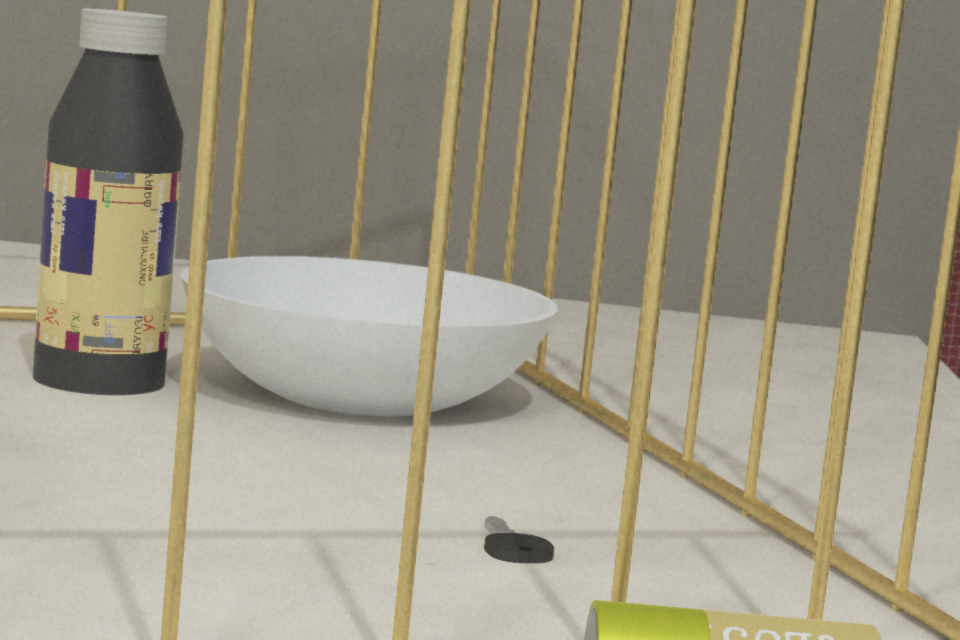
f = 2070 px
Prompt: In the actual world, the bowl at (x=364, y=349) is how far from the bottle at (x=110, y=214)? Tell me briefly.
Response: About 103 mm, straight-line.

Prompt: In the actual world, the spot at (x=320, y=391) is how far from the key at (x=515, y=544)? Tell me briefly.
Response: About 156 mm, straight-line.

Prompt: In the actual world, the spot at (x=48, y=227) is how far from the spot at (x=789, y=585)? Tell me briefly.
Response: About 301 mm, straight-line.

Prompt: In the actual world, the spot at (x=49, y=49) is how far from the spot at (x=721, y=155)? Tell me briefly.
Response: About 468 mm, straight-line.

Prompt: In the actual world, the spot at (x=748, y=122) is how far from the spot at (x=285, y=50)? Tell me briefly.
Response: About 233 mm, straight-line.

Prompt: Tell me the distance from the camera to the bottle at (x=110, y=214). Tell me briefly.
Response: It's roughly 721 mm from the lens.

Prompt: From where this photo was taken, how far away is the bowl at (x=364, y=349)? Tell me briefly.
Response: Somewhere near 703 mm.

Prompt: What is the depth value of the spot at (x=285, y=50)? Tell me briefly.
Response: It's 1030 mm away.

